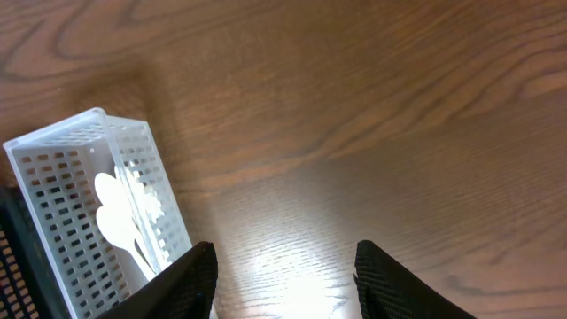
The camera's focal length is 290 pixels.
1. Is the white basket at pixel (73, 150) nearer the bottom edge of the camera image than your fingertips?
no
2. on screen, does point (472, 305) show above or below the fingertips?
below
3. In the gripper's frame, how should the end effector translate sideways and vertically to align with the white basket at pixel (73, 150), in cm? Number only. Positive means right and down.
-27, 7
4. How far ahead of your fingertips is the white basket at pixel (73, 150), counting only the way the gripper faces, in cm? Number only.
27
